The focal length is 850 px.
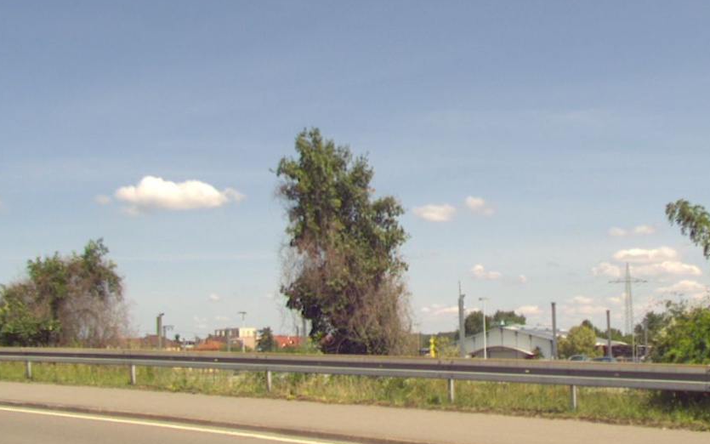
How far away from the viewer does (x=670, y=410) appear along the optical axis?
34.9ft

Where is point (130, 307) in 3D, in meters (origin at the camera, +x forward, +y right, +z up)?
(26.65, -6.94, -2.60)

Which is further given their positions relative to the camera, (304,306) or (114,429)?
(304,306)

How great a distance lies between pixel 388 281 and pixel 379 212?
148cm

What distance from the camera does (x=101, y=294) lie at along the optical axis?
86.6ft

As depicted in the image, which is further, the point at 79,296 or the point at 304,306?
the point at 79,296

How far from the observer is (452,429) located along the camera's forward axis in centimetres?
996

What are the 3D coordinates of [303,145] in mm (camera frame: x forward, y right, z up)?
(17975, -1029, 1519)

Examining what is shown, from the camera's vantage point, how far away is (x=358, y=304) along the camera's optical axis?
1722 cm

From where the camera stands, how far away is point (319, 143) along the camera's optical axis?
18.0 meters

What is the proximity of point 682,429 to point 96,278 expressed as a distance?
66.0 feet

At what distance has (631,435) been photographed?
9.05 m

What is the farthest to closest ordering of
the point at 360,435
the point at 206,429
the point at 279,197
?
the point at 279,197
the point at 206,429
the point at 360,435

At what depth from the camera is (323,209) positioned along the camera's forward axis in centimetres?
1782

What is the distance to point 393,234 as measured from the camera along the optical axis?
17.5 m

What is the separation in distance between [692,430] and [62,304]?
2063cm

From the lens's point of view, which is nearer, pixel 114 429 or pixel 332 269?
pixel 114 429

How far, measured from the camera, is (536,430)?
31.9ft

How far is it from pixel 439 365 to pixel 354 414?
4.73 ft

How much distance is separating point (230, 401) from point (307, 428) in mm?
4091

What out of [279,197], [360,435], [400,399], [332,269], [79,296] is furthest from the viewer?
[79,296]

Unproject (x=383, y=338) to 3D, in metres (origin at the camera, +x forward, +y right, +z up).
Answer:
(17.45, 0.61, -2.36)

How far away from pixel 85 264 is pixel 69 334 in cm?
210
